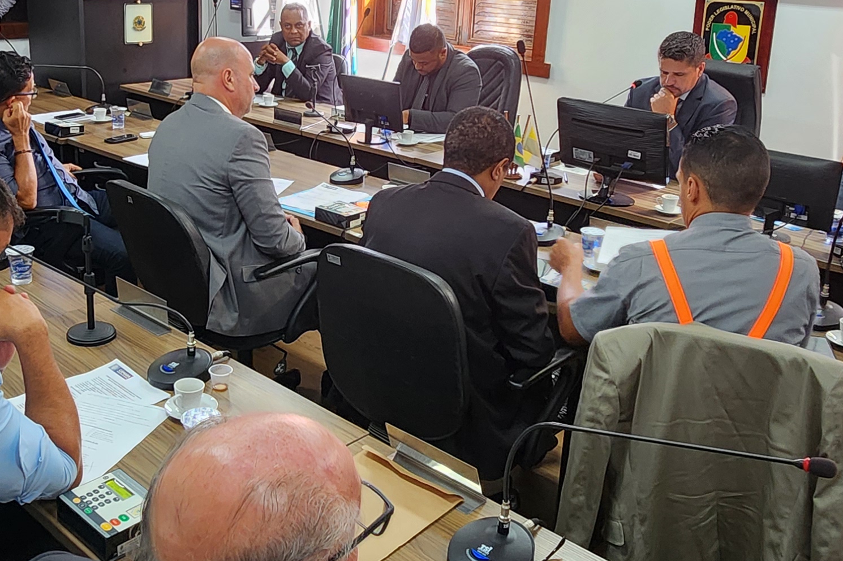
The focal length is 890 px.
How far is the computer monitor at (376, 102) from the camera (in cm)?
450.8
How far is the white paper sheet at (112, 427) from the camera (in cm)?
184.8
